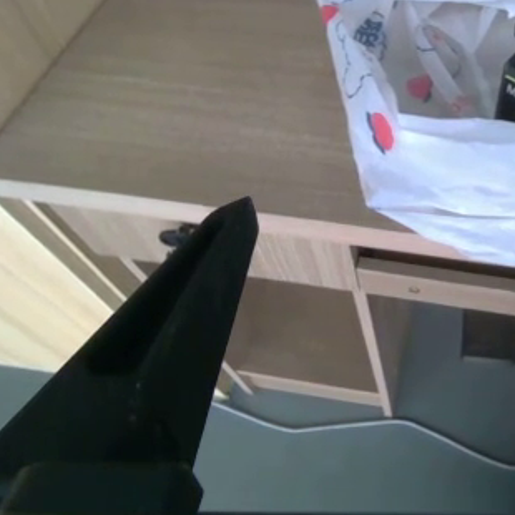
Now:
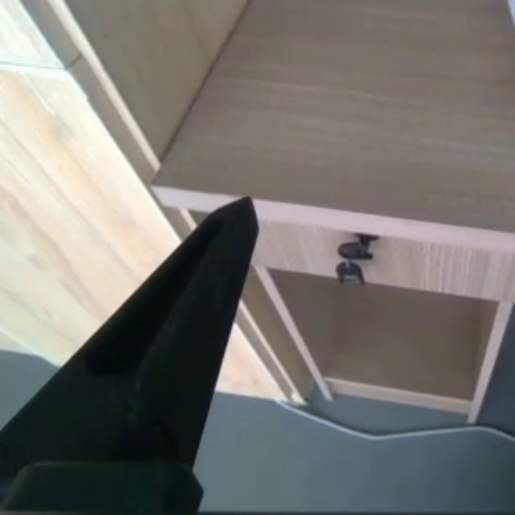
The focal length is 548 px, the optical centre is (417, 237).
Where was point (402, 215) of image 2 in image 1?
[203, 202]
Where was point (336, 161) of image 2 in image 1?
[153, 151]
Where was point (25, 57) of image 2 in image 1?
out of view
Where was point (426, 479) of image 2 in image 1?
[340, 472]
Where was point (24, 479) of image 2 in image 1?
on the gripper
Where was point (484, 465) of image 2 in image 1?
[398, 459]
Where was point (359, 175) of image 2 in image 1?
[172, 164]
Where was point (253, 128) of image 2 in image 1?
[80, 120]
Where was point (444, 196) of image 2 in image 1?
[249, 184]
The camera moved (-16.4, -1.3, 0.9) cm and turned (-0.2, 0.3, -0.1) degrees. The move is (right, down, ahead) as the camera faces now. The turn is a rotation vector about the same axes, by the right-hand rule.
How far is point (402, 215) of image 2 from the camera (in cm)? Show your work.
In image 1: (203, 202)
Lens distortion: small
Corrected for the turn = (203, 202) rotated by (0.2, -0.3, 0.1) degrees = (200, 200)
Parallax in x = 200 - 402 = -202 px
Pixels from centre = 200 - 417 = -217 px
Depth = (focal length * move right - pixels from centre * move ahead) / parallax = (548 * (-16.4) - (-217) * 0.9) / (-202) = (-8987.2 - (-195.3)) / (-202) = -8791.9 / (-202) = 43.5 cm
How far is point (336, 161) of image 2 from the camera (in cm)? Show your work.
In image 1: (153, 151)
Lens distortion: small
Corrected for the turn = (153, 151) rotated by (0.2, -0.3, 0.1) degrees = (149, 148)
Parallax in x = 149 - 336 = -187 px
Pixels from centre = 149 - 417 = -268 px
Depth = (focal length * move right - pixels from centre * move ahead) / parallax = (548 * (-16.4) - (-268) * 0.9) / (-187) = (-8987.2 - (-241.2)) / (-187) = -8746 / (-187) = 46.8 cm
